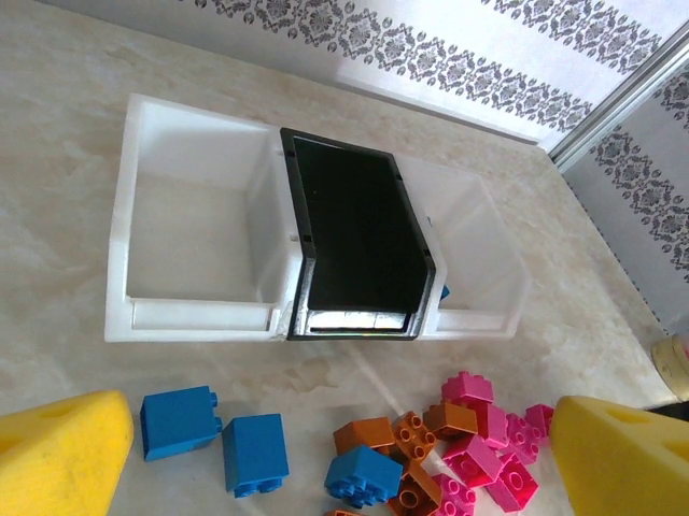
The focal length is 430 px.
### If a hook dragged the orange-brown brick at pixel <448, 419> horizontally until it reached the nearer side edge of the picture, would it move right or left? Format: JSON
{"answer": "right"}

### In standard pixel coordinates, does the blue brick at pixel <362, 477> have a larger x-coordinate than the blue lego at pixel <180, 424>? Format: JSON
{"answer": "yes"}

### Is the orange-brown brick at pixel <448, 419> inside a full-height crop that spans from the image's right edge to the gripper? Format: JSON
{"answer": "yes"}

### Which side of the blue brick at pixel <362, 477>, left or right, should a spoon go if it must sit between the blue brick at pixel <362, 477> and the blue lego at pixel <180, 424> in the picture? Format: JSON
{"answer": "left"}

